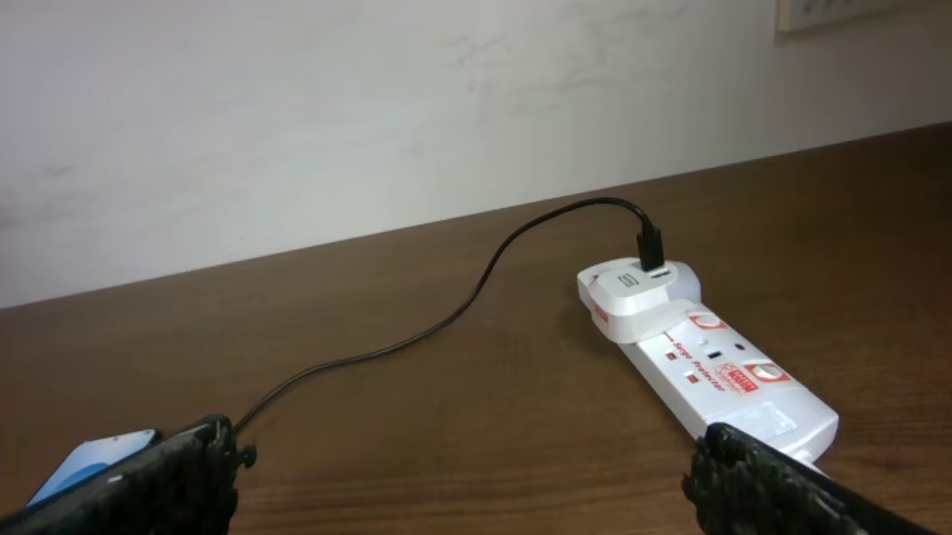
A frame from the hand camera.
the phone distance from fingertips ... 41.1 cm
